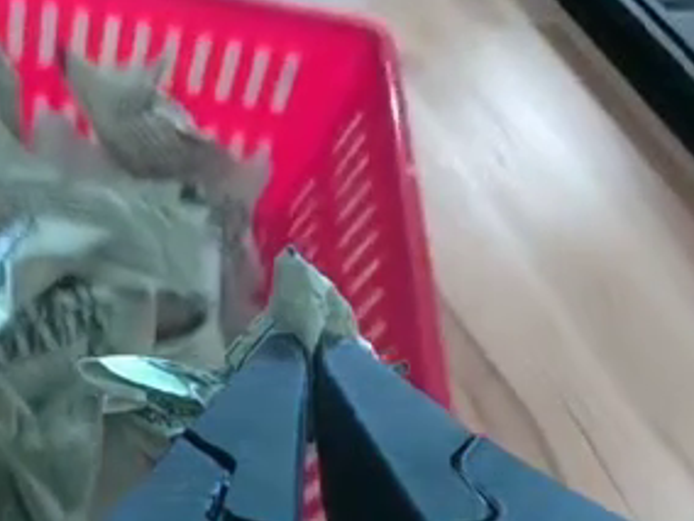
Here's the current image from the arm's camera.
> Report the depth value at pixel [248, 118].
It's about 18.9 centimetres away.
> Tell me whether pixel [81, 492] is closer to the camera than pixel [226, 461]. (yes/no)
no
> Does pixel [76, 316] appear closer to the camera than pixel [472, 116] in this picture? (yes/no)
yes
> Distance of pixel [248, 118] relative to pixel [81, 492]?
Around 9.8 centimetres, point to point.
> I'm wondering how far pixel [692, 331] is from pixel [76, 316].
Best guess: 18.2 centimetres.
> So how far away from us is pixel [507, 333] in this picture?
Pixel [507, 333] sits about 21.9 centimetres away.
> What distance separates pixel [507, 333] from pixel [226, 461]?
Estimated: 15.9 centimetres.
